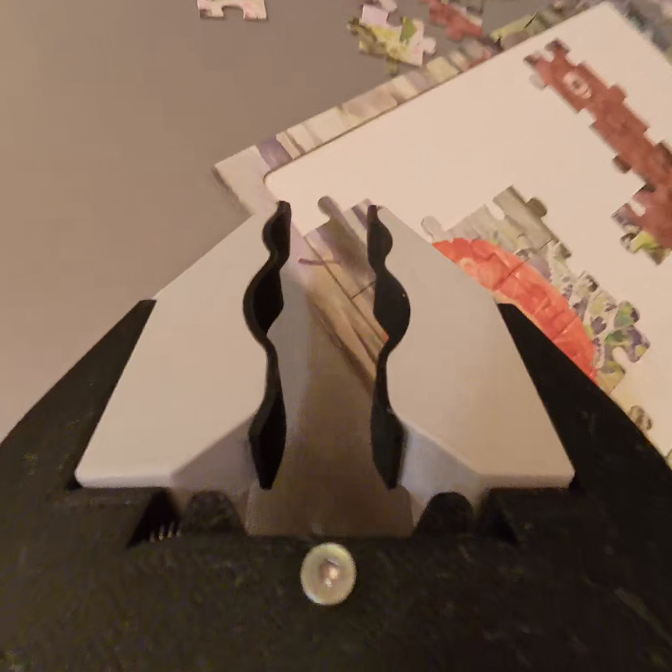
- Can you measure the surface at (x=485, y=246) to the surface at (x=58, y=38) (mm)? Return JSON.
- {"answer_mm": 199}
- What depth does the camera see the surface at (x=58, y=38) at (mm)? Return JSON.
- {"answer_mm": 172}
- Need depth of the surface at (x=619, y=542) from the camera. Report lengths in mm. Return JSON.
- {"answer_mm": 62}
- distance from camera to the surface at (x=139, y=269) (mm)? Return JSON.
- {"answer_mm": 162}
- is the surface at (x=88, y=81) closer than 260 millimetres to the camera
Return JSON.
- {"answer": true}
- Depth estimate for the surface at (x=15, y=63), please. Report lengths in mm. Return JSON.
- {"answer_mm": 166}
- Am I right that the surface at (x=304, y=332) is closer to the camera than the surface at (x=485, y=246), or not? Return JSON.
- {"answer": true}
